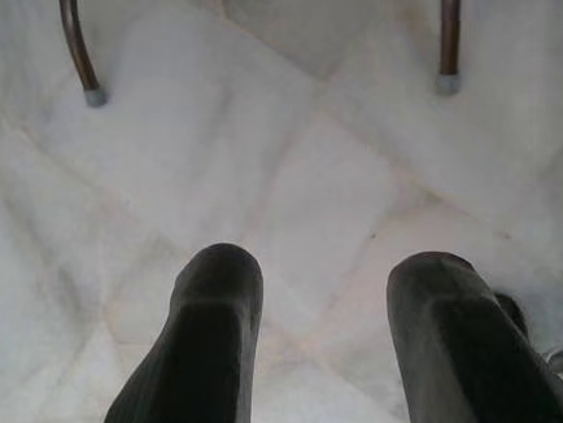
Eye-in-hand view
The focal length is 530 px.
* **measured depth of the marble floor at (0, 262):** 72.5 centimetres
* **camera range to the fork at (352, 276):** not in frame
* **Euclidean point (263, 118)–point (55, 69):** 29.8 centimetres
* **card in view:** false
